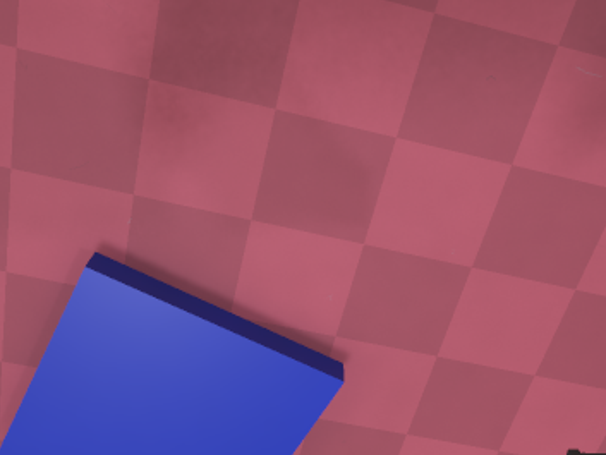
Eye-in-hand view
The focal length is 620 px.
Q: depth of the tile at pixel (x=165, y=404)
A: about 19.8 centimeters
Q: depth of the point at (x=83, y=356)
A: about 19.0 centimeters
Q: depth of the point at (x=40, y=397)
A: about 19.7 centimeters
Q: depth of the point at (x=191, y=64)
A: about 16.0 centimeters
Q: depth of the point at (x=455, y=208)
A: about 17.6 centimeters
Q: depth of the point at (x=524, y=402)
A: about 20.7 centimeters
